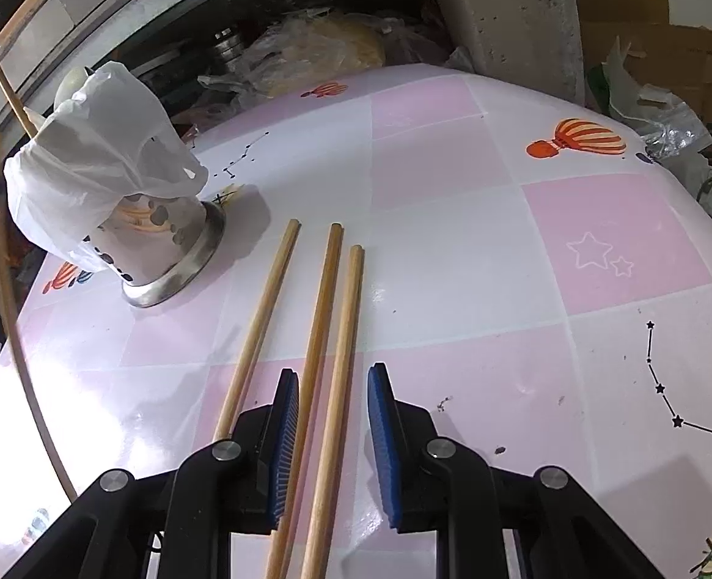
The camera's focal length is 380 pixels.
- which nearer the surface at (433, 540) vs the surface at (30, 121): the surface at (433, 540)
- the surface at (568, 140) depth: 22.5 cm
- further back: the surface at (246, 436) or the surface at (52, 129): the surface at (52, 129)
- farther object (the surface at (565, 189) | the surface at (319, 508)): the surface at (565, 189)
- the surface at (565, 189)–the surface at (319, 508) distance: 21.9 cm
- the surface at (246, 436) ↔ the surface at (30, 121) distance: 28.6 cm
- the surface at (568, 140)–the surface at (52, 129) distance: 34.5 cm
